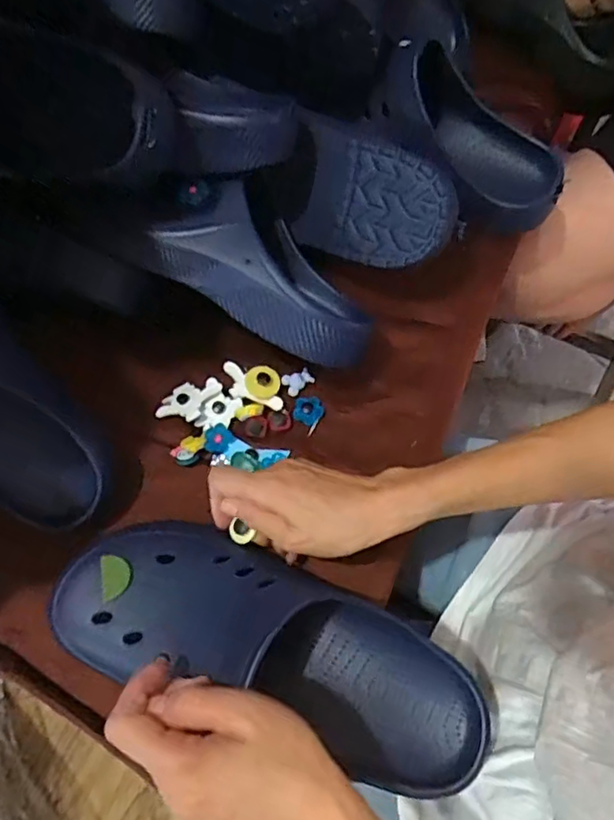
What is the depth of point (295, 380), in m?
0.501
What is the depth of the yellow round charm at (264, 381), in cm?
49.7
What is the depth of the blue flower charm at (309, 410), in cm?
49.3
